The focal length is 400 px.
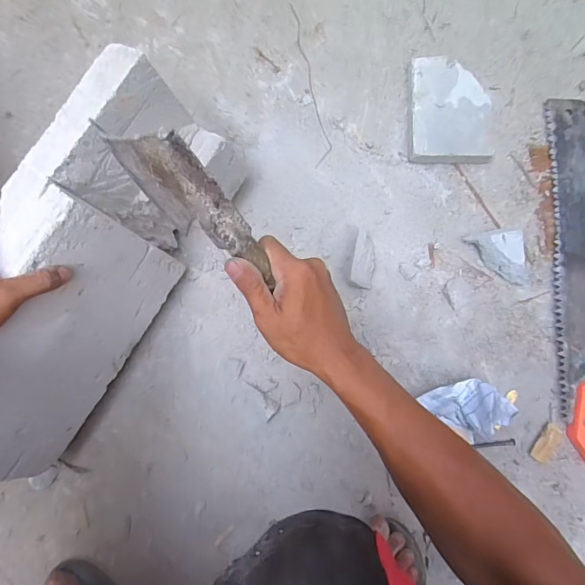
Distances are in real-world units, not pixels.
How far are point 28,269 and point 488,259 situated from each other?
0.566m

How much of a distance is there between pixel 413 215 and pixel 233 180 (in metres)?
0.269

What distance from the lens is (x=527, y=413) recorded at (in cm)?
56.3

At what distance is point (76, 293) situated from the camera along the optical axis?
0.427m

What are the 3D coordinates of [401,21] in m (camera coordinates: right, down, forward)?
(0.173, -0.430, 0.631)

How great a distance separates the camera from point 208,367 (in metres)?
0.572

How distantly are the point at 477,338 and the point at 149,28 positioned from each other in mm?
695

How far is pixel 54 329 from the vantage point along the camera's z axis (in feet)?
1.394

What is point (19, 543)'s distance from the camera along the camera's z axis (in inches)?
21.46

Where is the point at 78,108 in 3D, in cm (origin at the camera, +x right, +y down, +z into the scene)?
(-21.9, -18.9, 40.8)

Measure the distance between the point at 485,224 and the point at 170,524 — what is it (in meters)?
0.620

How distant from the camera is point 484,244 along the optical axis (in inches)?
22.01

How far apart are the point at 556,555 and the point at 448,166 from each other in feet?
1.620

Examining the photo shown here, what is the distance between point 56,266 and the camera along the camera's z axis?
389 millimetres

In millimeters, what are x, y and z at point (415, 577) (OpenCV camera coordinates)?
(155, 358, 499)

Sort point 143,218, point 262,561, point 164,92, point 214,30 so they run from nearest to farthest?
point 262,561, point 164,92, point 143,218, point 214,30

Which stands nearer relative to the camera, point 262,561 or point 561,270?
point 262,561

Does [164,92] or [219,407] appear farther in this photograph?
[219,407]

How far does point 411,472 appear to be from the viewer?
1.069 ft

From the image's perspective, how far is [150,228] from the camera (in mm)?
527

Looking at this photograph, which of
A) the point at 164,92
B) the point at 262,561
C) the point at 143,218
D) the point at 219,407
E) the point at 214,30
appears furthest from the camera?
the point at 214,30

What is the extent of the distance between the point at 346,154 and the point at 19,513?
0.695 metres

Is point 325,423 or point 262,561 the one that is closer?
point 262,561
